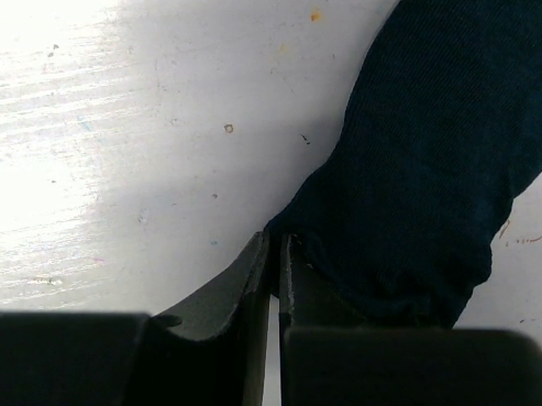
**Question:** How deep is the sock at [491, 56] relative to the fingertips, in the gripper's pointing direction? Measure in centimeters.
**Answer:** 4.3

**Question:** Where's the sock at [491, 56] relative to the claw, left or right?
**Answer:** right

